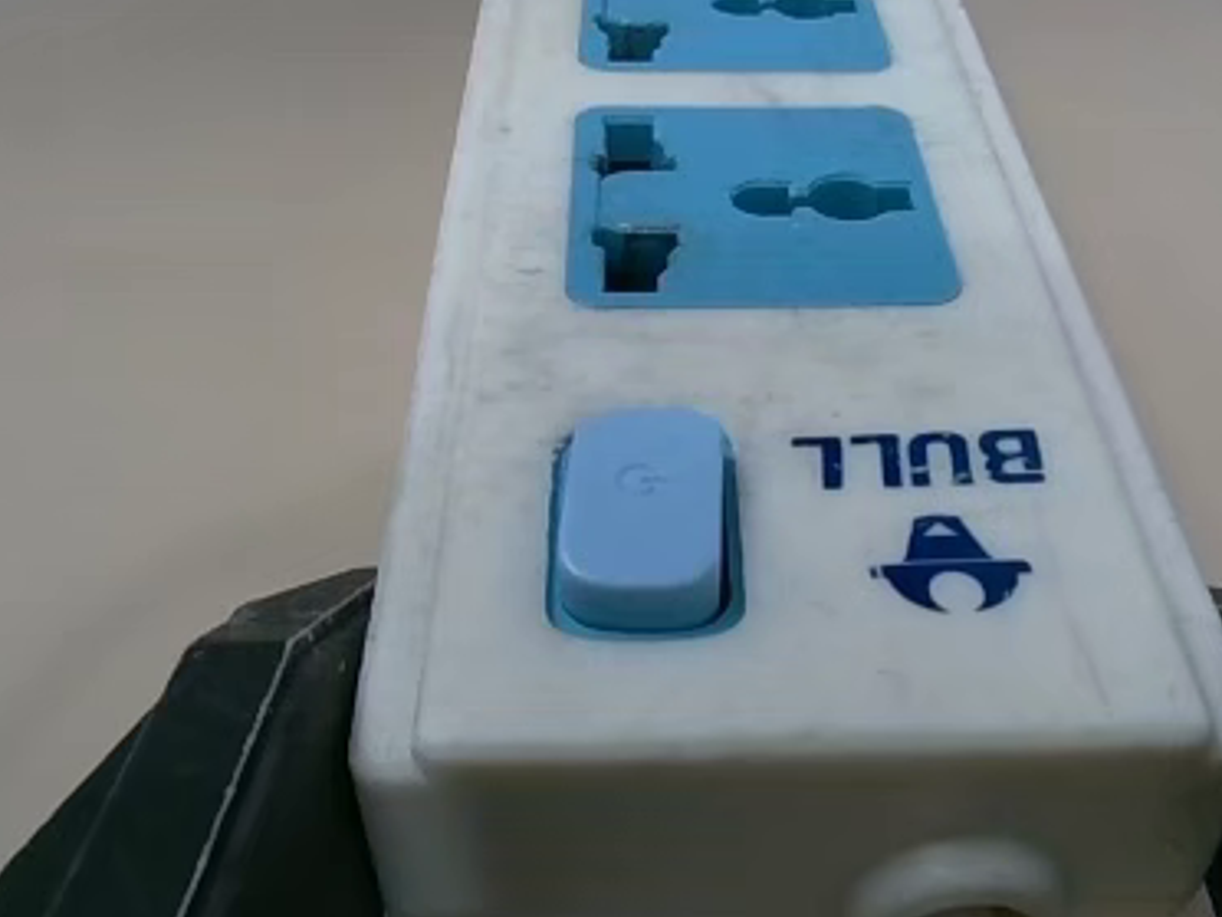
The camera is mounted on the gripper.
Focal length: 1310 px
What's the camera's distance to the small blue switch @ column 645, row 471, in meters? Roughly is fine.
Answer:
The small blue switch @ column 645, row 471 is at a depth of 0.08m.
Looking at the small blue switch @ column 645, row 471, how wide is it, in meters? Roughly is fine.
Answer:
From the image, the width of the small blue switch @ column 645, row 471 is estimated at 0.01m.
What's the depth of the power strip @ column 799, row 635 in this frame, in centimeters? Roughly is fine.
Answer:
The camera is separated from the power strip @ column 799, row 635 by 8cm.
